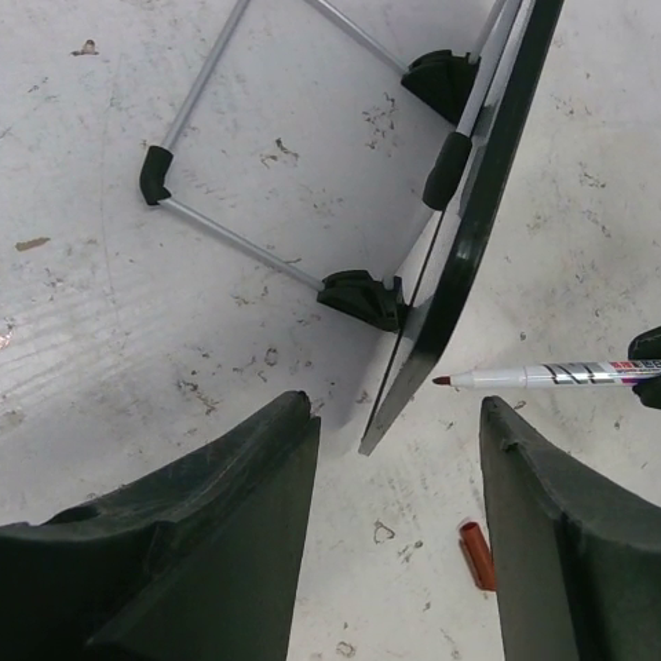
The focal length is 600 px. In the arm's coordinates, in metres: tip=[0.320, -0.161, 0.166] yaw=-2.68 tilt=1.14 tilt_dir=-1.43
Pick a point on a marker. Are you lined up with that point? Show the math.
Marker: at (548, 375)
Where the gripper would land if lowered straight down: (218, 417)
Error right in the picture ≈ 0.091 m
Error up in the picture ≈ 0.015 m
Picture right, in the arm's axes = (cos(yaw), sin(yaw)) = (cos(-2.68), sin(-2.68)) = (-0.895, -0.445)
Picture up, in the arm's axes = (-sin(yaw), cos(yaw)) = (0.445, -0.895)
Move = error right · picture right + error up · picture up = 0.091 · (-0.895, -0.445) + 0.015 · (0.445, -0.895) = (-0.075, -0.054) m
Target = tip + move = (0.320, -0.161) + (-0.075, -0.054) = (0.245, -0.215) m
Length of the move = √((-0.075)² + (-0.054)²) = 0.092 m
Lined up (within 0.02 m)? 0.092 ≥ 0.02, so no
